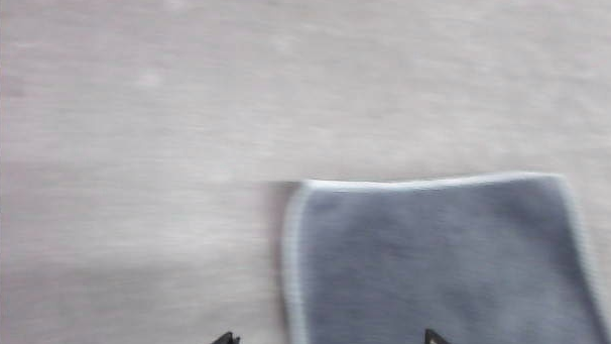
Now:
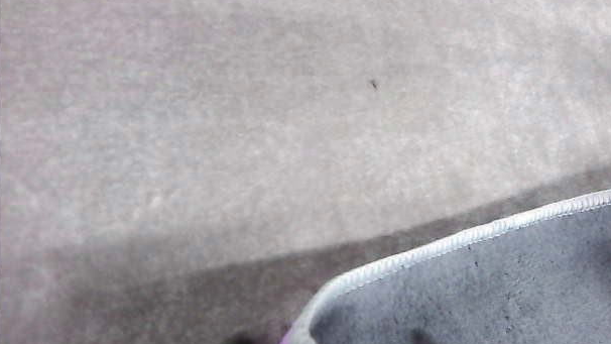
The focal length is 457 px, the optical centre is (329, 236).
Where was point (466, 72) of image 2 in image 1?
[430, 113]
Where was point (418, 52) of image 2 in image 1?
[400, 103]
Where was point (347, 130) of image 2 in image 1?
[354, 135]
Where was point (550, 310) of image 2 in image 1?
[473, 236]
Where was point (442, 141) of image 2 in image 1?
[409, 144]
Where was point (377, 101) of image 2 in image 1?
[372, 123]
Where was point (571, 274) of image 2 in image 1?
[493, 222]
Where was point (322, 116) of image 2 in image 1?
[341, 128]
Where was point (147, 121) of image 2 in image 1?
[263, 124]
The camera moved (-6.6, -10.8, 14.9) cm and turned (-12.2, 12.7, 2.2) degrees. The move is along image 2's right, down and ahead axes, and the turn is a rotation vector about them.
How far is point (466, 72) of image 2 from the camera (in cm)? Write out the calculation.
In image 1: (430, 113)
Lens distortion: small
With the camera's turn undone = (430, 113) rotated by (12.2, -12.7, -2.2) degrees = (324, 3)
Parallax in x = 324 - 466 = -142 px
Pixels from centre = 324 - 329 = -5 px
Depth = (focal length × move right - pixels from centre × move ahead) / parallax = (457 × (-6.6) - (-5) × 14.9) / (-142) = (-3016.2 - (-74.5)) / (-142) = -2941.7 / (-142) = 20.7 cm
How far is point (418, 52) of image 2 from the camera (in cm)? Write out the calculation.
In image 1: (400, 103)
Lens distortion: small
With the camera's turn undone = (400, 103) rotated by (12.2, -12.7, -2.2) degrees = (292, -11)
Parallax in x = 292 - 418 = -126 px
Pixels from centre = 292 - 329 = -37 px
Depth = (focal length × move right - pixels from centre × move ahead) / parallax = (457 × (-6.6) - (-37) × 14.9) / (-126) = (-3016.2 - (-551.3)) / (-126) = -2464.9 / (-126) = 19.6 cm
